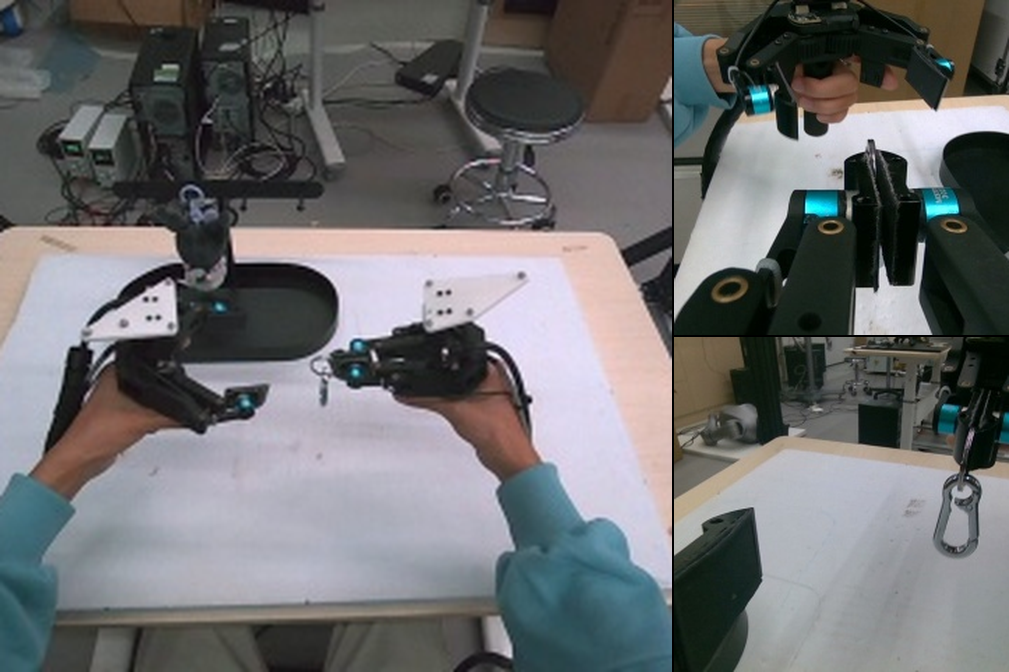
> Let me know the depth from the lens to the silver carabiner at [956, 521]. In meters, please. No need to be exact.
0.40
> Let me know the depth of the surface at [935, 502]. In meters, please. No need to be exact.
0.44
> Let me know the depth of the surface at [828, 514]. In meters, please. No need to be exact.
0.42
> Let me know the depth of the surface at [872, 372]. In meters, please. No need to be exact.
4.44
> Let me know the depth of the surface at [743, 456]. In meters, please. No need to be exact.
2.17
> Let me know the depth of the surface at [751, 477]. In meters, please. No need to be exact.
0.53
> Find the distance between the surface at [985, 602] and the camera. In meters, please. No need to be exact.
0.28
